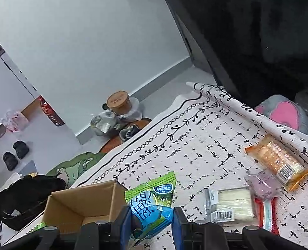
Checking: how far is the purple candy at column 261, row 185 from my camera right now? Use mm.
286 millimetres.
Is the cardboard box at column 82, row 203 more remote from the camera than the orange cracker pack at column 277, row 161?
Yes.
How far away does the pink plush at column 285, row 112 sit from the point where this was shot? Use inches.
13.4 inches.
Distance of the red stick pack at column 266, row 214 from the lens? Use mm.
269 millimetres.
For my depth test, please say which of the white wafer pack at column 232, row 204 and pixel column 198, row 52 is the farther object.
Pixel column 198, row 52.
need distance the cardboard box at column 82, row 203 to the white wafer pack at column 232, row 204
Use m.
0.249 metres.
